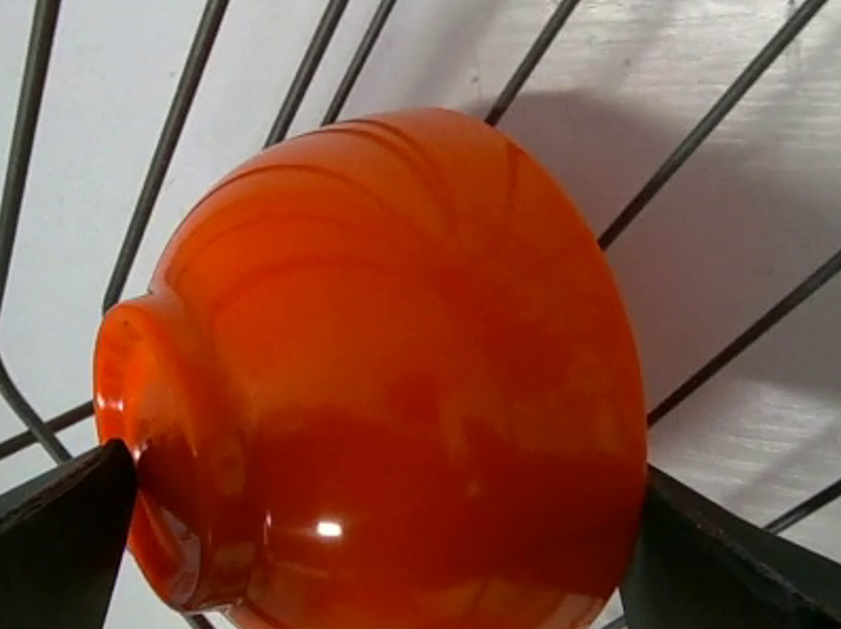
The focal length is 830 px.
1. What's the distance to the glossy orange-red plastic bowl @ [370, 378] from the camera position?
10.9 cm
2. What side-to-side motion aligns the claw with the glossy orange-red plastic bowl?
0.2 cm right
